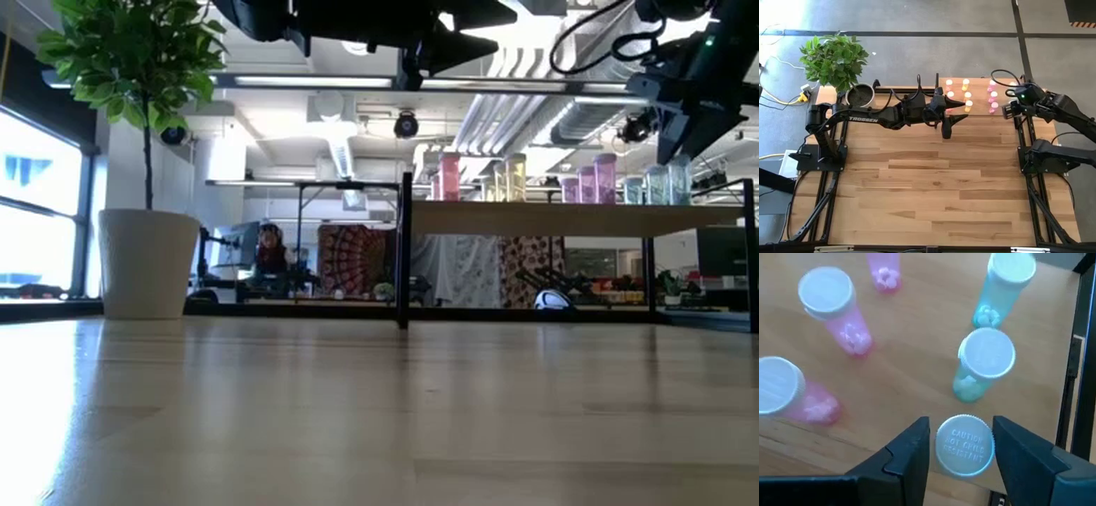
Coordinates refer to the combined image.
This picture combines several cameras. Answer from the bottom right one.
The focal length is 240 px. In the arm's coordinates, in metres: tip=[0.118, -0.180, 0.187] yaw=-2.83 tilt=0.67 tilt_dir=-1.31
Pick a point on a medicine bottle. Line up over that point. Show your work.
Medicine bottle: at (964, 444)
Where the gripper would land: (965, 425)
Offset right in the image ≈ -0.002 m
Offset up in the image ≈ -0.010 m
Image right, in the arm's axes = (cos(yaw), sin(yaw)) = (cos(-2.83), sin(-2.83)) = (-0.952, -0.307)
Image up, in the arm's axes = (-sin(yaw), cos(yaw)) = (0.307, -0.952)
Move = offset right · image right + offset up · image up = -0.002 · (-0.952, -0.307) + (-0.010) · (0.307, -0.952) = (-0.001, 0.010) m
Target = tip + move = (0.118, -0.180) + (-0.001, 0.010) = (0.117, -0.170) m
Length of the move = √((-0.001)² + 0.010²) = 0.010 m
Lined up before the move (within 0.02 m)? 0.010 < 0.02, so yes
